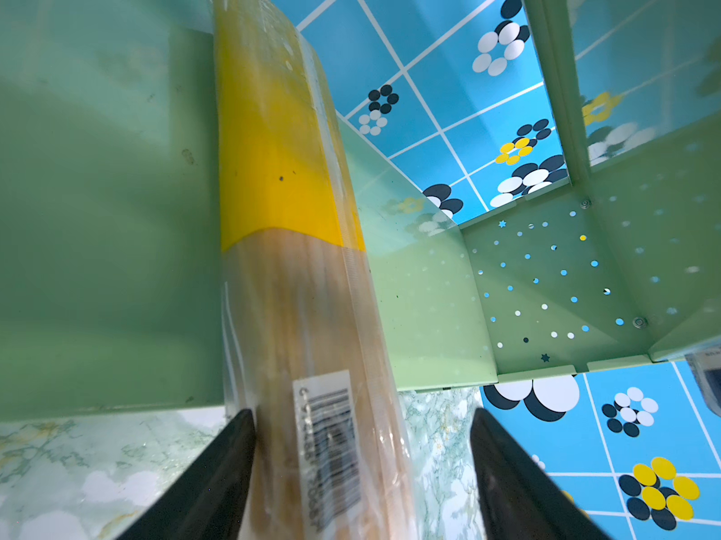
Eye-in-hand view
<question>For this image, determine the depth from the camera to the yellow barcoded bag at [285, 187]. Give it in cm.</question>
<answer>The yellow barcoded bag at [285, 187] sits about 12 centimeters away.</answer>
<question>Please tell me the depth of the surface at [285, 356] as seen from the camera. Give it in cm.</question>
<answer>The surface at [285, 356] sits about 10 centimeters away.</answer>
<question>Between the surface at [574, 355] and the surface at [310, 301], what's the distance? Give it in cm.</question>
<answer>~33 centimeters</answer>
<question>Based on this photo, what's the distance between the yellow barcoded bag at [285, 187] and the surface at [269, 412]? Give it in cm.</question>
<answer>It's about 8 centimeters.</answer>
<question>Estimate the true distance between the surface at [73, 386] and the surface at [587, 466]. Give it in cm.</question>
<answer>Roughly 74 centimeters in a straight line.</answer>
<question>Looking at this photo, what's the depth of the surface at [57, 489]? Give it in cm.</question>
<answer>Roughly 16 centimeters from the viewpoint.</answer>
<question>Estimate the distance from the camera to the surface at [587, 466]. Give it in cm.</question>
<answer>Looks like 56 centimeters.</answer>
